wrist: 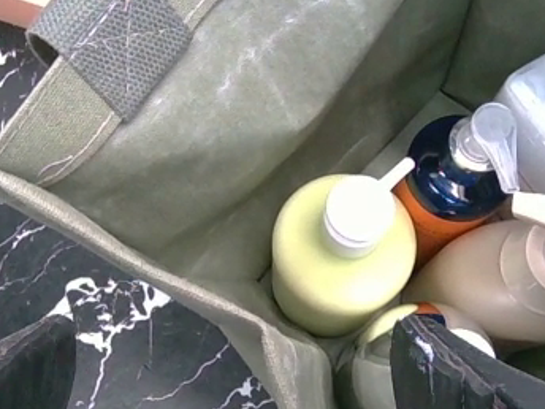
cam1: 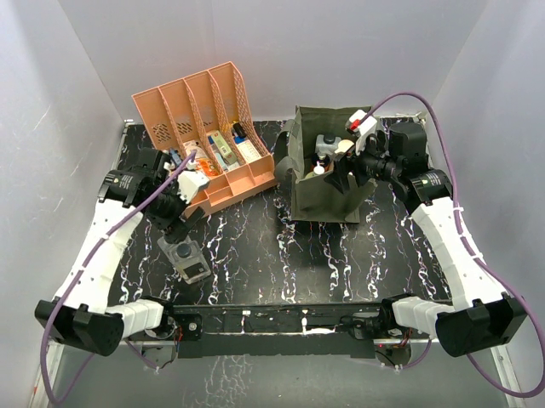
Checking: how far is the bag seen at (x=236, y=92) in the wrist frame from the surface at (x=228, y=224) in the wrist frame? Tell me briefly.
About 11.5 centimetres.
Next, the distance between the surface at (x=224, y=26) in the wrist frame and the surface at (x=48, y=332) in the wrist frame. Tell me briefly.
~13.5 centimetres
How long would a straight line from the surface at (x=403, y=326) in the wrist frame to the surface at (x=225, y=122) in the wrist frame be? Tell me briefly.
13.4 centimetres
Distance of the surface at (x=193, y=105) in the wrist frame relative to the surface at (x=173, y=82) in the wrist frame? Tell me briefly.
Somewhere around 1.4 centimetres.
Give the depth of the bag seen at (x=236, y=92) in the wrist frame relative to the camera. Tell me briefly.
Maybe 24.5 centimetres.
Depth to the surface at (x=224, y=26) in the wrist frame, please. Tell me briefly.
Close to 22.6 centimetres.
